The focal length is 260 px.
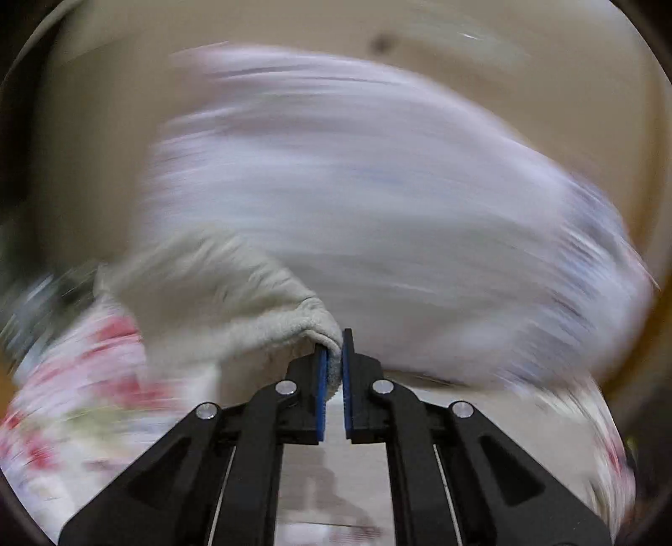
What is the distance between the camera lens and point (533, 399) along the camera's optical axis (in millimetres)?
282

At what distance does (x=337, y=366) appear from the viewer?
9.0 cm

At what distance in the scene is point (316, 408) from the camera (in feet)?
0.211

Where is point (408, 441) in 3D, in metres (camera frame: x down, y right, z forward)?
(0.037, 0.017, 0.047)

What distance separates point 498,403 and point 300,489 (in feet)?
0.899

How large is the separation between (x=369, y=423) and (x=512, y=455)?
0.125 ft

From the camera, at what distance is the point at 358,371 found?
79mm

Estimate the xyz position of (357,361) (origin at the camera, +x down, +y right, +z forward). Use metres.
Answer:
(0.028, 0.008, 0.084)

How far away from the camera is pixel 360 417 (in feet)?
0.199

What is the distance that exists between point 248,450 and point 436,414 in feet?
0.163

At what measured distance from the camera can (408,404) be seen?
60 mm

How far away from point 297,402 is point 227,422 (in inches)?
0.85

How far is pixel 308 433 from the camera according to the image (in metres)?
0.057

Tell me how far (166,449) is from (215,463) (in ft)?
0.042

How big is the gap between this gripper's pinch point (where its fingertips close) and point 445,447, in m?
0.084

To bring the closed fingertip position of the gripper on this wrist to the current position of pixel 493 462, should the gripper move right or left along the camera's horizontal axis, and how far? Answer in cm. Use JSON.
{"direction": "right", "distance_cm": 3.9}

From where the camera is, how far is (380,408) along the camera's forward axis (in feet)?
0.209

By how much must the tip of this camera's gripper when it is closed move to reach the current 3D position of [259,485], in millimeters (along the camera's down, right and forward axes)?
(6, -14, -94)

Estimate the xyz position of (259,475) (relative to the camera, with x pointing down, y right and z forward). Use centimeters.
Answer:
(4.0, -1.5, 3.9)

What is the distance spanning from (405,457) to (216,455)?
4.6 cm

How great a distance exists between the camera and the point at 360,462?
0.550ft
